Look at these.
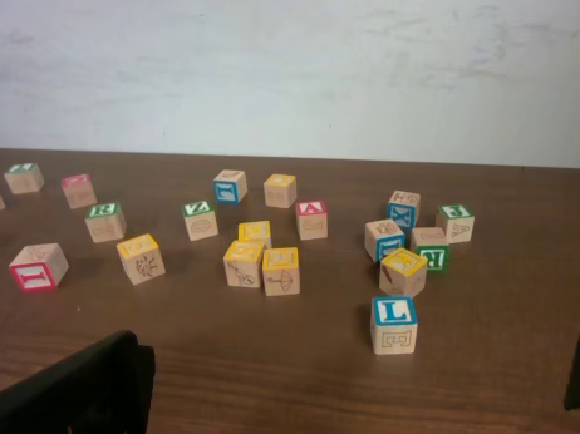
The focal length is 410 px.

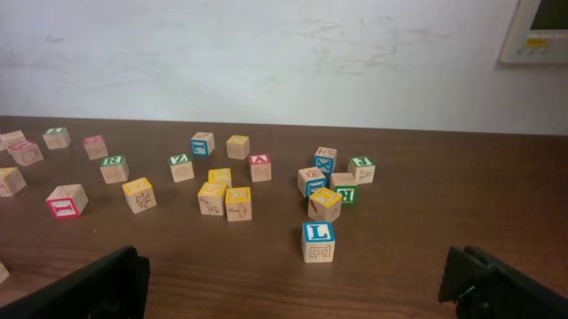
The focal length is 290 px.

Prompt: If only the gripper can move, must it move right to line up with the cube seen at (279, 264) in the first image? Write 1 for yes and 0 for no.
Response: 0

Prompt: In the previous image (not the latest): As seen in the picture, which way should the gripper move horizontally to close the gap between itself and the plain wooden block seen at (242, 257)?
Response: left

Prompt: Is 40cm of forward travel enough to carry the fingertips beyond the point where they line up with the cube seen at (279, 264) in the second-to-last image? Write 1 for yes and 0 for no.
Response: 1

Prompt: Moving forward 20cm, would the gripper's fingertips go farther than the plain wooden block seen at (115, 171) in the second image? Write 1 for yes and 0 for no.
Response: 0

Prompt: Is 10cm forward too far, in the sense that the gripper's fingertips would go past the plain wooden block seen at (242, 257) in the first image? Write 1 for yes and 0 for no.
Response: 0

